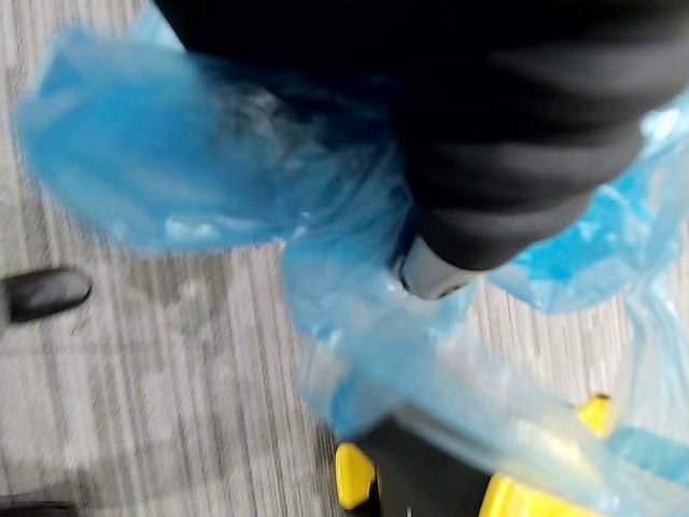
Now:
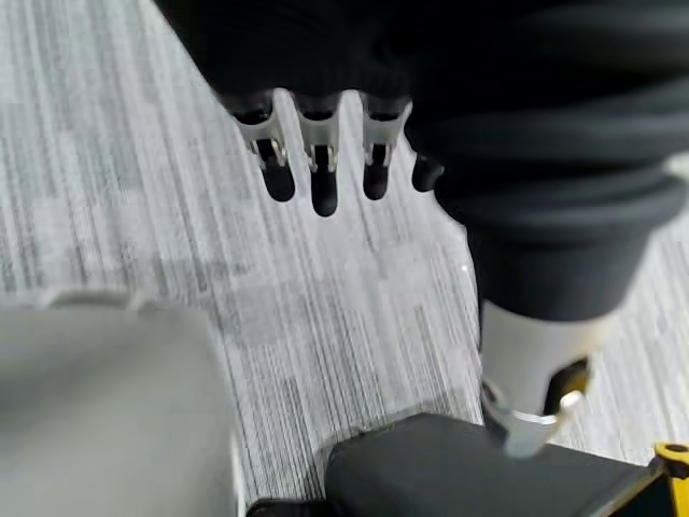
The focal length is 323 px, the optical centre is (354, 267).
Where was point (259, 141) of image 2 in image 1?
moved
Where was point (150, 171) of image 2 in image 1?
hidden
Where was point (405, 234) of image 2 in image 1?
hidden
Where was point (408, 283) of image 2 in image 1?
hidden
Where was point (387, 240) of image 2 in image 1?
hidden
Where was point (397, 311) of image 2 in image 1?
hidden
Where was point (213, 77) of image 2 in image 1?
on the gripper
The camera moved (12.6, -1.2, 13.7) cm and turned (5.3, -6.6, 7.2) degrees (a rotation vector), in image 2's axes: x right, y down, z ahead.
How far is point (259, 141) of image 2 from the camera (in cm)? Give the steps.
Match in image 1: it moved, so can't triangulate
Depth ~ 15.0 cm
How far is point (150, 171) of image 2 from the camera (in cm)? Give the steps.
Match in image 1: hidden, so can't triangulate
Depth ~ 49.4 cm
